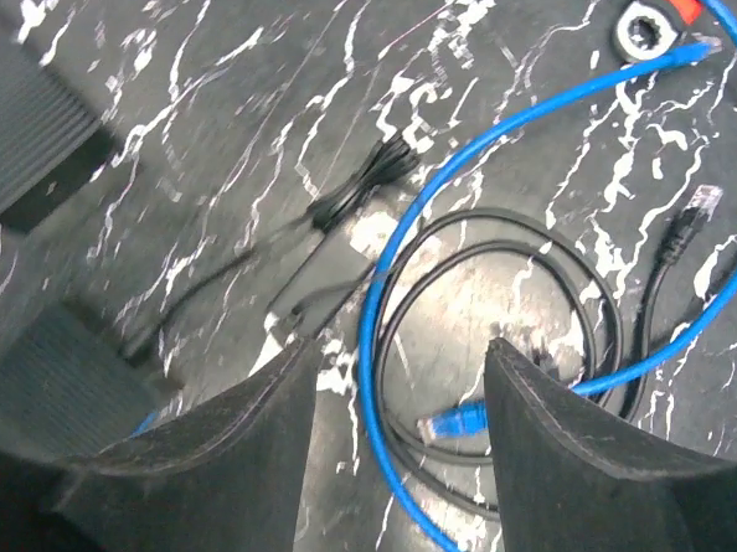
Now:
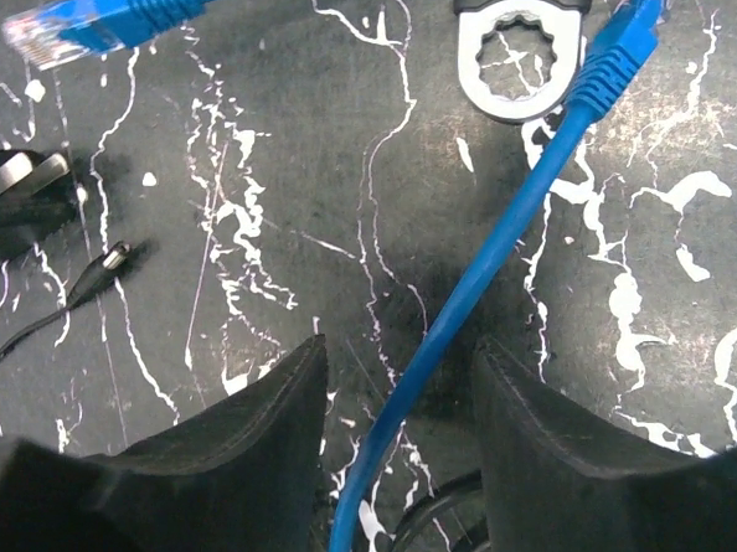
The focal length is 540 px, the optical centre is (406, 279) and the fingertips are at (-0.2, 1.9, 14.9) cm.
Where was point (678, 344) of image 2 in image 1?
[633, 201]
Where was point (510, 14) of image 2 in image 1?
[651, 16]
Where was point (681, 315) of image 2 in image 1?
[641, 188]
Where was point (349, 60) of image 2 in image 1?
out of view
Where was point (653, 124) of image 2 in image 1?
[671, 102]
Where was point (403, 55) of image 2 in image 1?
[595, 2]
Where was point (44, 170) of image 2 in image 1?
out of view
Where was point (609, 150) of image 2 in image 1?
[650, 100]
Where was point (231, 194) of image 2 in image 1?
out of view
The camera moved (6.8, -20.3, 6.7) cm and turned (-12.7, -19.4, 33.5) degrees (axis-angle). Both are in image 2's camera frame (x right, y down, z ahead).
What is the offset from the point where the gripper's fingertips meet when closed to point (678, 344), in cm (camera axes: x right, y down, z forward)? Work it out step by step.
In image 1: (633, 201)
Lens distortion: small
Without the rotation = (633, 201) rotated by (12.7, 19.4, -33.5) degrees = (762, -172)
Parallax in y = -172 - 344 = -516 px
Pixels from centre = -172 - 279 = -451 px
Depth = (focal length * move down - pixels from centre * move ahead) / parallax = (540 * (-20.3) - (-451) * 6.7) / (-516) = (-10962 - (-3021.7)) / (-516) = -7940.3 / (-516) = 15.4 cm
Right of the camera = (x - centre x) * depth / focal length = (678 - 406) * 15.4 / 540 = 7.8 cm
Down from the camera = (y - centre y) * depth / focal length = (344 - 279) * 15.4 / 540 = 1.9 cm
From the fingertips = (right, down, depth) - fingertips = (7.8, 1.9, 15.4) - (-0.2, 1.9, 14.9) = (8.0, 0.0, 0.5) cm
Would closing now pinch that exact spot? no
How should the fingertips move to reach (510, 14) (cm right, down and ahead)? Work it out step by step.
In image 1: (651, 16)
Lens distortion: small
Without the rotation = (651, 16) rotated by (12.7, 19.4, -33.5) degrees = (656, -432)
Parallax in y = -432 - 14 = -446 px
Pixels from centre = -432 - 279 = -711 px
Depth = (focal length * move down - pixels from centre * move ahead) / parallax = (540 * (-20.3) - (-711) * 6.7) / (-446) = (-10962 - (-4763.7)) / (-446) = -6198.3 / (-446) = 13.9 cm
Right of the camera = (x - centre x) * depth / focal length = (510 - 406) * 13.9 / 540 = 2.7 cm
Down from the camera = (y - centre y) * depth / focal length = (14 - 279) * 13.9 / 540 = -6.8 cm
From the fingertips = (right, down, depth) - fingertips = (2.7, -6.8, 13.9) - (-0.2, 1.9, 14.9) = (2.9, -8.7, -1.0) cm
Would closing now pinch that exact spot? no
